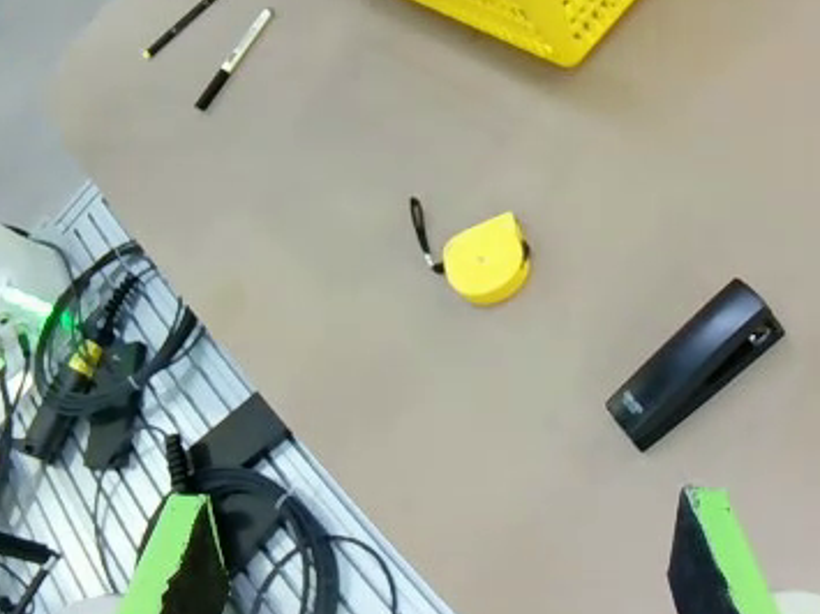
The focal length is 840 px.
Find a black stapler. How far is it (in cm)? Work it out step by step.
Pixel: (735, 326)
Edges: (621, 428), (763, 303)
Size in the image = sqrt((763 - 621)^2 + (428 - 303)^2) = 189 px
Physical size: about 11.2 cm
Depth = focal length * physical size / size in the image = 840 * 11.2 / 189 = 49.8 cm
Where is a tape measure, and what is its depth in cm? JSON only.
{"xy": [483, 261], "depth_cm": 59.2}
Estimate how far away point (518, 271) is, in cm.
58.2
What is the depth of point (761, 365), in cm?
49.5
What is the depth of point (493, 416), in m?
0.558
